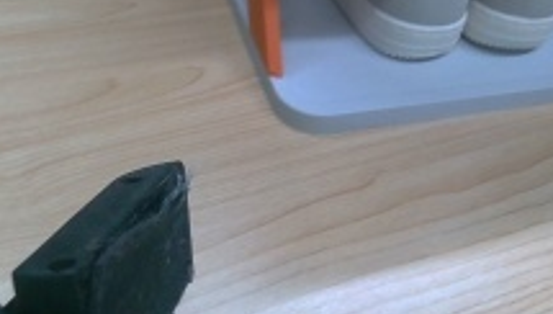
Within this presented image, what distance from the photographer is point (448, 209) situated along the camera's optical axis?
0.804ft

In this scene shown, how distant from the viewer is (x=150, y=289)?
82 mm

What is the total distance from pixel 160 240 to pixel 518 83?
267 mm

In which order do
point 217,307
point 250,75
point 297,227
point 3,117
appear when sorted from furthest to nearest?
point 250,75 → point 3,117 → point 297,227 → point 217,307

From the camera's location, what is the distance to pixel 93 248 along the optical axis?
7.1cm

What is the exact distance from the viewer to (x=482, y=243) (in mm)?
234

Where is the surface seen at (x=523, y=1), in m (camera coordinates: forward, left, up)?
(0.290, -0.133, 0.084)

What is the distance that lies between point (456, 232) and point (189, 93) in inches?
5.58

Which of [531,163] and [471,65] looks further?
[471,65]

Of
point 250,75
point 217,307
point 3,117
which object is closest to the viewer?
point 217,307

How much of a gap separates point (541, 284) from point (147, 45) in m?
0.221

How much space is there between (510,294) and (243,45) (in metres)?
0.185

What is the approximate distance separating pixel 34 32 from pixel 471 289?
9.54 inches

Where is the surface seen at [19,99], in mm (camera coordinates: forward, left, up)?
(261, 113, 26)

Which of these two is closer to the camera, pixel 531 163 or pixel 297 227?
pixel 297 227

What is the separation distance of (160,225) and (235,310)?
128mm

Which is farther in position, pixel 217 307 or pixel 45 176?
pixel 45 176

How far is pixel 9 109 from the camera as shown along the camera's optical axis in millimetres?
257

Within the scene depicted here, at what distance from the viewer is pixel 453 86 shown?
0.292 m

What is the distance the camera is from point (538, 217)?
248mm

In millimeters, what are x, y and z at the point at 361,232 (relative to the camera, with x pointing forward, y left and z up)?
(232, -36, -32)

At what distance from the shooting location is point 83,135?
252mm

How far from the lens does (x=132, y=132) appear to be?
0.840 feet
